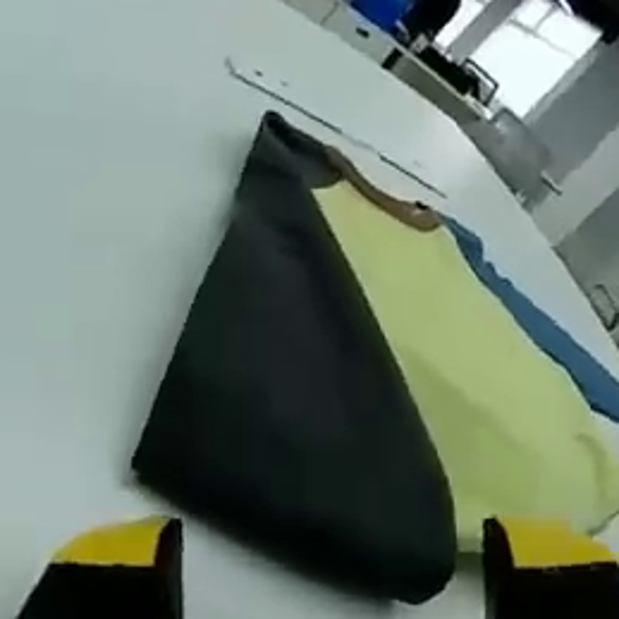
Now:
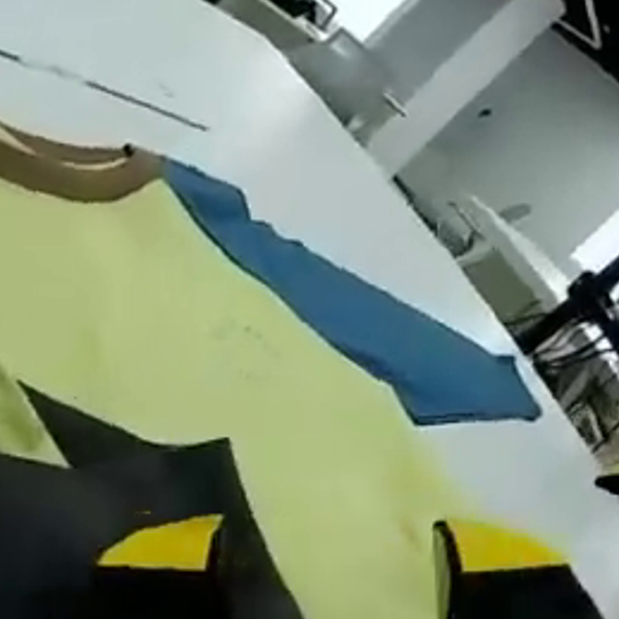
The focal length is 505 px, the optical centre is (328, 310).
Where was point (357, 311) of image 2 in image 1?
[544, 330]
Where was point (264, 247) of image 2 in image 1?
[494, 278]
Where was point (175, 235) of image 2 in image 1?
[455, 260]
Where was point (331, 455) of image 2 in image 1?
[540, 388]
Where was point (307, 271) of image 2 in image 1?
[518, 300]
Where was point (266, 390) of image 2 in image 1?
[508, 348]
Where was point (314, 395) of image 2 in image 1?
[529, 359]
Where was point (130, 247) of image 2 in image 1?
[440, 260]
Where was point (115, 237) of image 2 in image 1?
[433, 253]
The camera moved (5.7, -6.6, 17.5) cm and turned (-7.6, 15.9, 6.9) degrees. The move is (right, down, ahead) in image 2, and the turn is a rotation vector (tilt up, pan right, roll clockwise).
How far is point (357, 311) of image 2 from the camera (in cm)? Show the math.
Same point in image 1: (544, 330)
Lens distortion: too large to triangulate
Depth ~ 34.3 cm
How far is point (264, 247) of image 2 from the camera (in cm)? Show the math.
Same point in image 1: (494, 278)
Lens distortion: too large to triangulate
Depth ~ 30.3 cm
